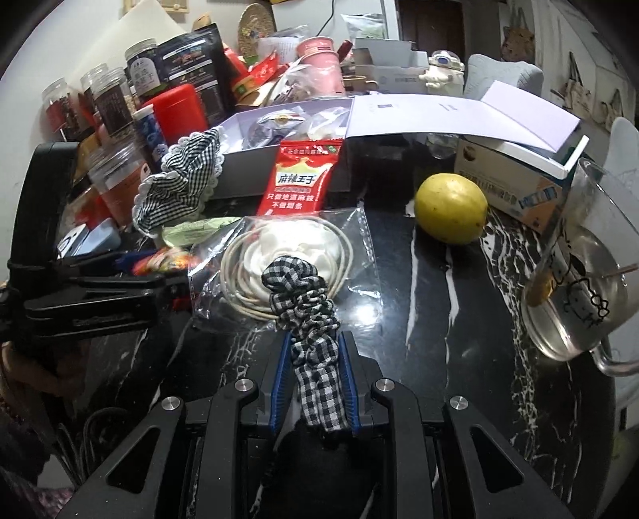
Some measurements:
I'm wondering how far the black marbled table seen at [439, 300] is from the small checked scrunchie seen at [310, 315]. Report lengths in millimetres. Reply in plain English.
Straight-line distance, the small checked scrunchie seen at [310, 315] to the black marbled table seen at [439, 300]: 92 millimetres.
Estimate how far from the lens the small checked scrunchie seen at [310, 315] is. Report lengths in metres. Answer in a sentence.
The camera is separated from the small checked scrunchie seen at [310, 315] by 0.118 metres.
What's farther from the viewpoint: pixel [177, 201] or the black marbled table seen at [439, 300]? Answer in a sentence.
In terms of distance to the camera, between pixel [177, 201] and the black marbled table seen at [439, 300] the larger belongs to pixel [177, 201].
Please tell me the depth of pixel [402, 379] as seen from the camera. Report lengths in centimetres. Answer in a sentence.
The depth of pixel [402, 379] is 12.2 centimetres.
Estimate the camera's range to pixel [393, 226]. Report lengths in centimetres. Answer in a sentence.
From the viewpoint of this photo, pixel [393, 226] is 20.0 centimetres away.
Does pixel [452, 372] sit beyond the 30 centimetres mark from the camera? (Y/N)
N.
